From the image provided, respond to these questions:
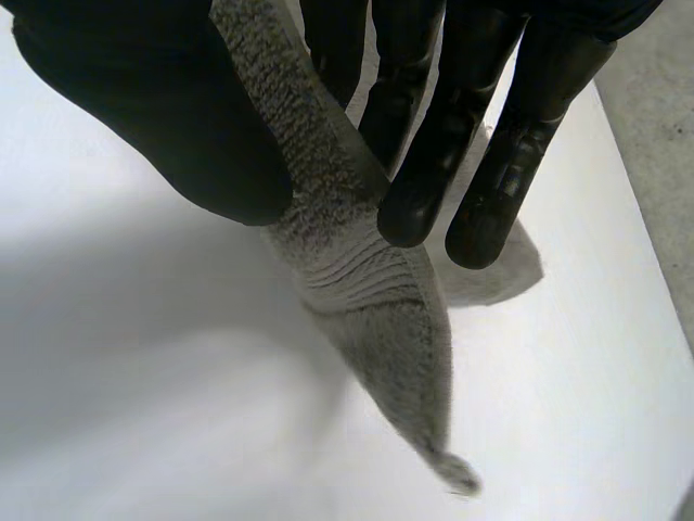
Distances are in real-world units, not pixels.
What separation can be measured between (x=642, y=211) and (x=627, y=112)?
0.15m

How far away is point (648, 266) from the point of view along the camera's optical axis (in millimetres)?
614

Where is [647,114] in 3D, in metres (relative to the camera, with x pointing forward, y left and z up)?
(0.627, -0.452, 0.211)

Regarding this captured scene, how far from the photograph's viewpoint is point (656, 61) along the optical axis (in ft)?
1.99

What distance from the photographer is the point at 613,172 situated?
24.51 inches

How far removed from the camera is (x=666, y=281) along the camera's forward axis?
0.65m

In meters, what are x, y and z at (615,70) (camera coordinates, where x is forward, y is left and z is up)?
(0.647, -0.416, 0.286)

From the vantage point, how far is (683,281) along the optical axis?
63.4 cm

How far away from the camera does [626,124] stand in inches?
25.58

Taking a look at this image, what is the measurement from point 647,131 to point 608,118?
58 mm

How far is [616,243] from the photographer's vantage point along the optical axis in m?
0.57

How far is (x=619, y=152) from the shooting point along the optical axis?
2.161 ft

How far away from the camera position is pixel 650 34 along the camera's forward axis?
60.7cm

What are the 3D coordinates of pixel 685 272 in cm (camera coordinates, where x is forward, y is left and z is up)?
(63.1, -51.1, -2.4)
